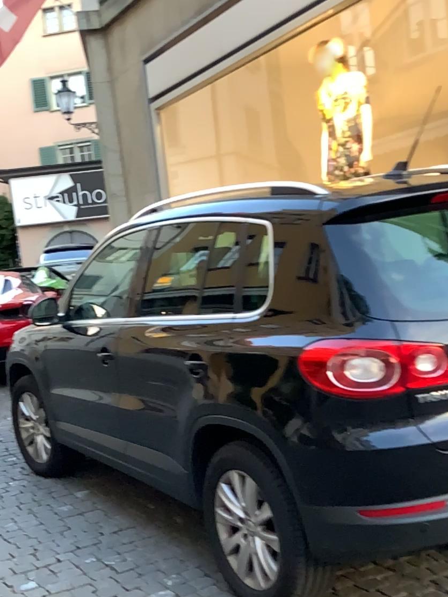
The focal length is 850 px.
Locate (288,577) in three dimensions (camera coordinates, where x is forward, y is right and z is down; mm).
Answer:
(3129, 241, 1043)

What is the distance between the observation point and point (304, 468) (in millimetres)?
2886

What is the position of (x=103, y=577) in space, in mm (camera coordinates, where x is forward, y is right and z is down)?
(3697, -530, 1228)

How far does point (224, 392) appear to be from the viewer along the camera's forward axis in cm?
331

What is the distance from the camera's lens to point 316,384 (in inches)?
112

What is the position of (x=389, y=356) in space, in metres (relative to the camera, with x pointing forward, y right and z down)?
(2.85, 0.56, 0.20)

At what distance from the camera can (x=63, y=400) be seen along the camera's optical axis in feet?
15.9

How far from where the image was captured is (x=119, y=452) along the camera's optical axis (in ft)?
14.4

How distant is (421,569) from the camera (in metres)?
3.47

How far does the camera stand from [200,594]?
345cm

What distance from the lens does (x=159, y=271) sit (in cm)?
405

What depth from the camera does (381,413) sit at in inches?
111
